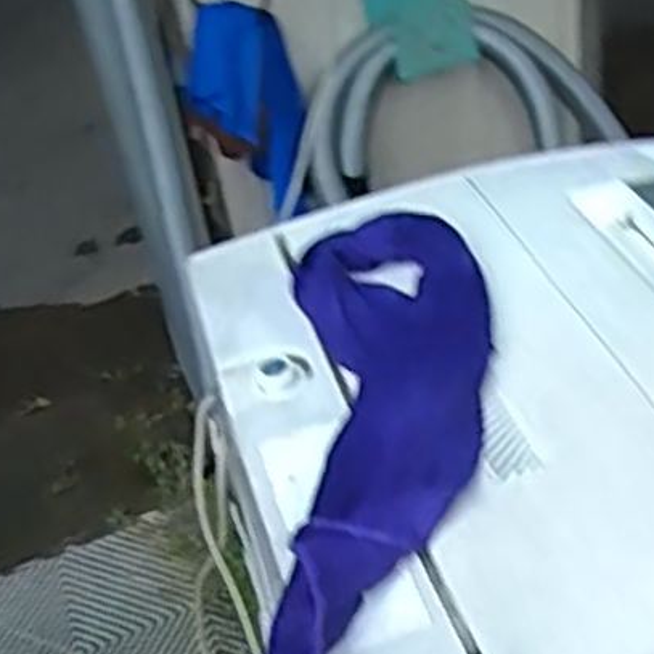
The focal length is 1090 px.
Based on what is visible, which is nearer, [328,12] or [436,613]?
[436,613]

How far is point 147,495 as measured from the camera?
1.840m

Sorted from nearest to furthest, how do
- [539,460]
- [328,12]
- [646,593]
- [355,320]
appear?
[646,593]
[539,460]
[355,320]
[328,12]

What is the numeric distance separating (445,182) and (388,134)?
0.398 meters

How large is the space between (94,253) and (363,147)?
1298 millimetres

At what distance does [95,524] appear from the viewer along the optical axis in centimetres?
176.0

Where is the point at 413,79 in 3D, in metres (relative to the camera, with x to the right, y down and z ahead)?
(0.101, -0.287, 1.245)

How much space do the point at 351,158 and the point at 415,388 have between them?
24.61 inches

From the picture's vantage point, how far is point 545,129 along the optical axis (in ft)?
4.269

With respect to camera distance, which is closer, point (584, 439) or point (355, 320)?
point (584, 439)

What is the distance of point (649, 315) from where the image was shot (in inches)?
30.33

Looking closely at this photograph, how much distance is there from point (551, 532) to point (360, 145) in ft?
2.363

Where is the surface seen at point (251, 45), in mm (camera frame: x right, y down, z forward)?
(-81, -299, 1138)

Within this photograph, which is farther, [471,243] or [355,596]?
[471,243]

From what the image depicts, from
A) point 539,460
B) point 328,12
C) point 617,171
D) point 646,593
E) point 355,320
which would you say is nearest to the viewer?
point 646,593

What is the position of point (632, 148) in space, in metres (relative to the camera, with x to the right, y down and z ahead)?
(0.269, -0.157, 0.950)

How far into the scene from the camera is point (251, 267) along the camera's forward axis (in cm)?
89.5

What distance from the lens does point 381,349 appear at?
2.429ft

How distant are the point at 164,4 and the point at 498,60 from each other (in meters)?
0.410

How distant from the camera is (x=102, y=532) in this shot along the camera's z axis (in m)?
1.752

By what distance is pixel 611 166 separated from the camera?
36.34 inches

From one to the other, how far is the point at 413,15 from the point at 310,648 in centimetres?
83.2

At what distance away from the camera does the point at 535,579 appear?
614 mm
